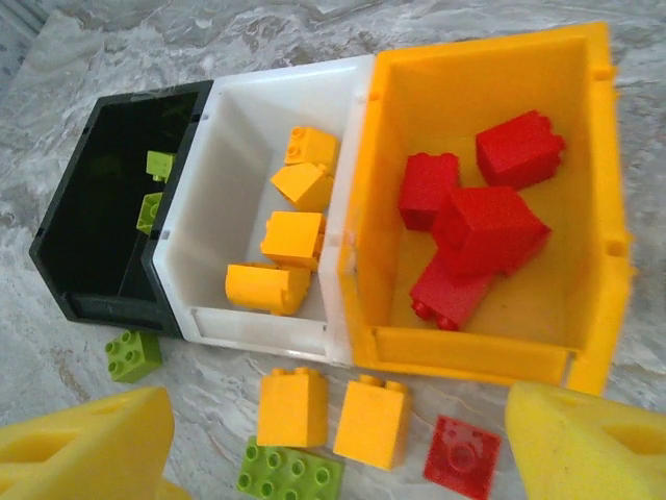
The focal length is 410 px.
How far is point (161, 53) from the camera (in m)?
0.475
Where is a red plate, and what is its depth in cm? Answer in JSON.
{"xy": [461, 455], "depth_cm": 20.1}
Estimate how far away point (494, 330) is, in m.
0.235
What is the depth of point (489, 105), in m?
0.251
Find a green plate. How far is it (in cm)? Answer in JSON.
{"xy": [288, 474], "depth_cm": 23.9}
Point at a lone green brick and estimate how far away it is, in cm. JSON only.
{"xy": [132, 354], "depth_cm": 29.9}
